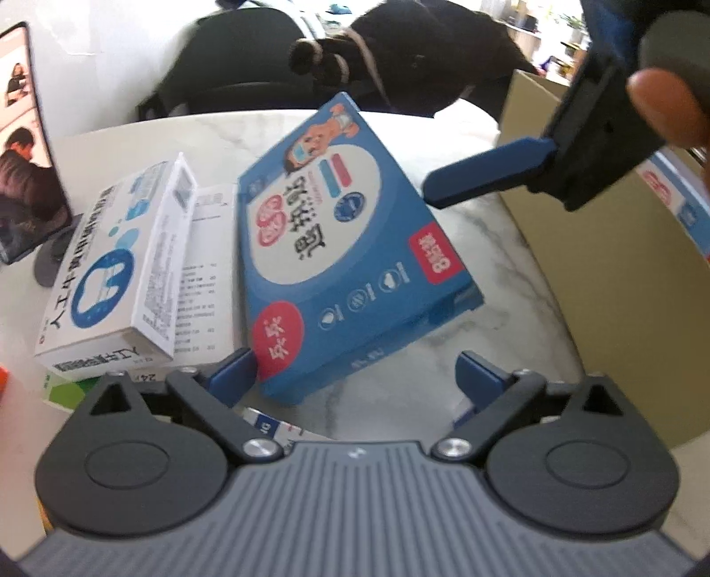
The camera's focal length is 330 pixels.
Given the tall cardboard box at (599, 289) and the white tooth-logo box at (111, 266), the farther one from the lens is the tall cardboard box.
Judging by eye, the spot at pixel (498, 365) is 0.186 meters from the camera.
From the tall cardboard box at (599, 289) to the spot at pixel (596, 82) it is 0.127 meters.
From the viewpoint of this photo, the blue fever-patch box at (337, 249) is 0.144 meters away.
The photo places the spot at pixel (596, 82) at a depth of 0.066 meters.
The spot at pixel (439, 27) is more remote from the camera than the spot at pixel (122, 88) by 0.096 meters.
